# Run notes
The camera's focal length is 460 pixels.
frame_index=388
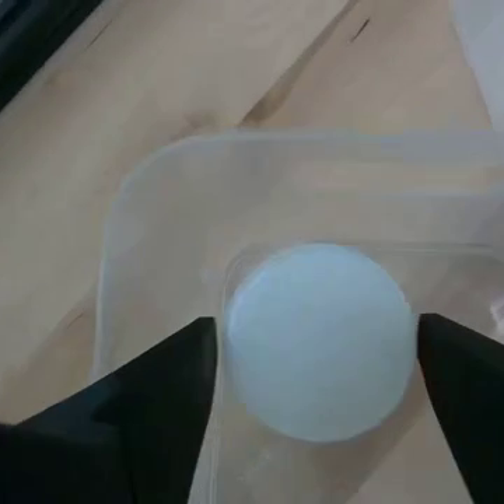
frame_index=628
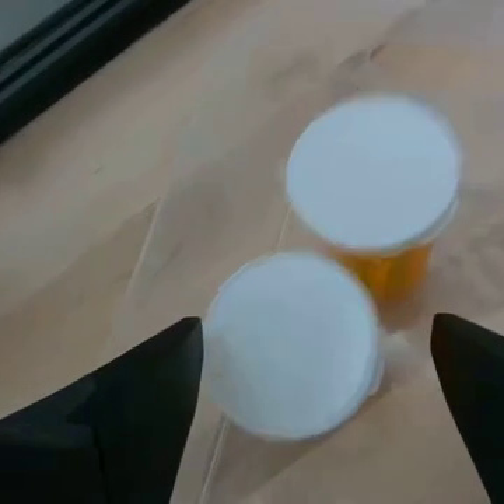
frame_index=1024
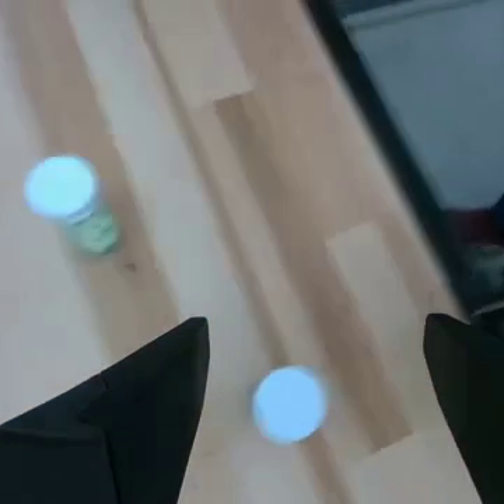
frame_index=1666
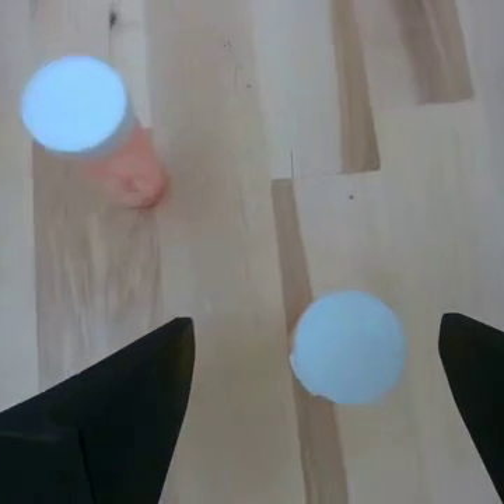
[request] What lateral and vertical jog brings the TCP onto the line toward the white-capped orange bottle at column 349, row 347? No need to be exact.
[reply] I'd say 8 millimetres right and 0 millimetres down.
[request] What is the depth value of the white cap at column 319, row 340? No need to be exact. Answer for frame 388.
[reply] 103 millimetres or so.
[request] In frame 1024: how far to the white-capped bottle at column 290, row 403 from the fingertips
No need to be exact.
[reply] My estimate: 66 millimetres.
